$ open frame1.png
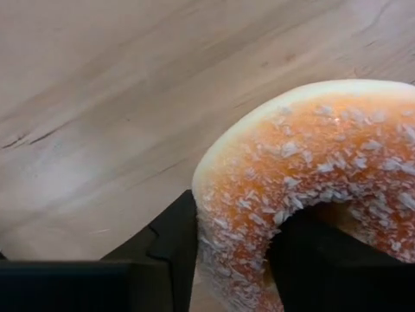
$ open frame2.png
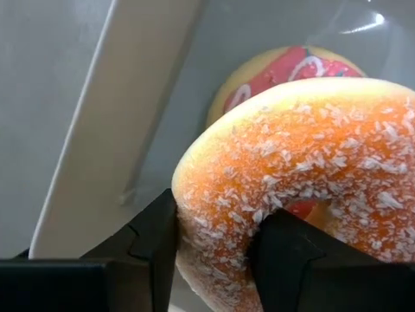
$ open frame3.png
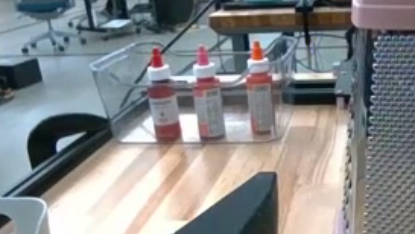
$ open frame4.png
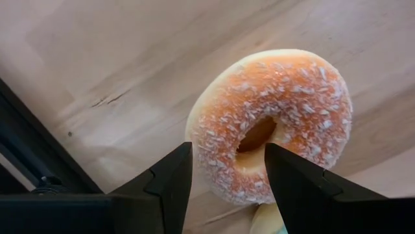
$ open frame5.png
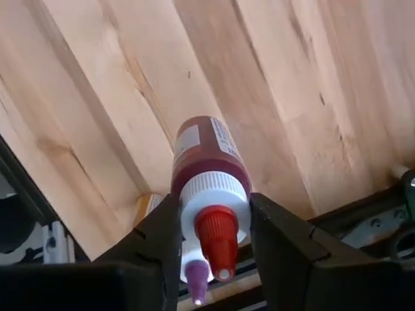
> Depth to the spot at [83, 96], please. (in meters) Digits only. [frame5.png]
0.226
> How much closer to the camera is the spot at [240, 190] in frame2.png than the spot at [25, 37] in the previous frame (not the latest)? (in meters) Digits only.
0.059
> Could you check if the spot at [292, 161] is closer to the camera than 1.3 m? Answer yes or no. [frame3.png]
yes
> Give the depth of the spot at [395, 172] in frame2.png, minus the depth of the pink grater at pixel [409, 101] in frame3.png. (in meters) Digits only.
-0.215
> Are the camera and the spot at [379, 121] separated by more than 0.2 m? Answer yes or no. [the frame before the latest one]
no
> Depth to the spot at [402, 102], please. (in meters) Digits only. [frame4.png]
0.144
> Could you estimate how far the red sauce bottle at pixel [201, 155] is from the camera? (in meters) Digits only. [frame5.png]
0.116
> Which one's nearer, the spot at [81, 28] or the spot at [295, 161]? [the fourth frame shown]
spot at [295, 161]
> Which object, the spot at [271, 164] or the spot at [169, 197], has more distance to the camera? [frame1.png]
spot at [169, 197]
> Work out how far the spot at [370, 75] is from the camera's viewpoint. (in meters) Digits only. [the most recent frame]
0.235
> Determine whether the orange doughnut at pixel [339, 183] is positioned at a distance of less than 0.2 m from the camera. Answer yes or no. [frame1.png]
yes
